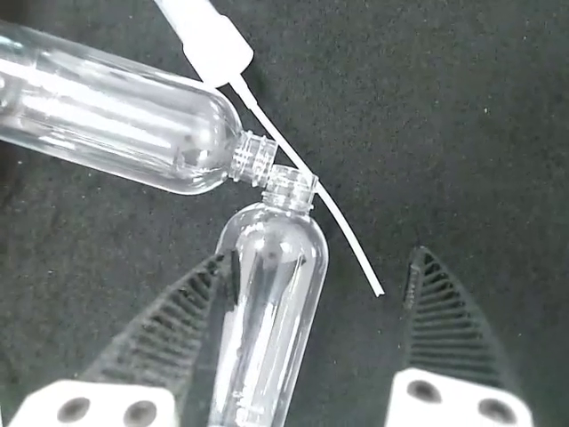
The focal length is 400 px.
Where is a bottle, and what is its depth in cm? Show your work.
Pixel: (80, 104)
Endpoints: (111, 173), (144, 66)
Span in the image = √((144 - 111)² + (173 - 66)²) = 112 px
Real span ≈ 4.1 cm
Distance from the camera = focal length × real span / span in the image = 400 × 4.1 / 112 = 14.6 cm
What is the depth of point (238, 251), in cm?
13.2
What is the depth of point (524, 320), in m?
0.180
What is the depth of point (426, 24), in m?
0.185
